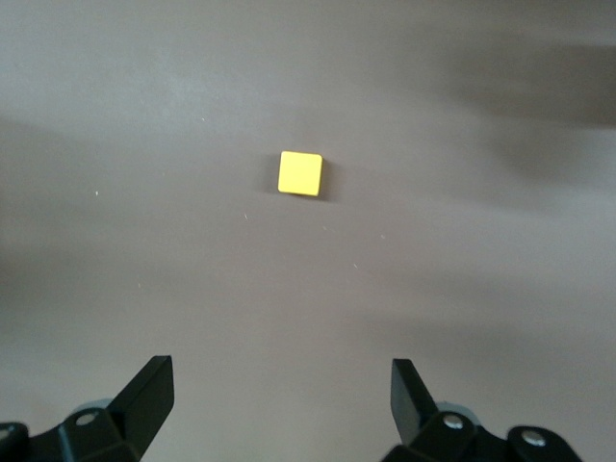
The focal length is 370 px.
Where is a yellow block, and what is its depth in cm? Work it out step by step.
Location: (300, 167)
Edge pixels: (298, 194), (302, 153)
Span in pixels = √((302 − 298)² + (194 − 153)²) = 41 px
Physical span ≈ 5.1 cm
Depth = focal length × physical span / span in pixels = 370 × 5.1 / 41 = 46.0 cm
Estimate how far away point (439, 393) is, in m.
0.538
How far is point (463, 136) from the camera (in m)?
0.478
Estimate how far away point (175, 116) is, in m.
0.503
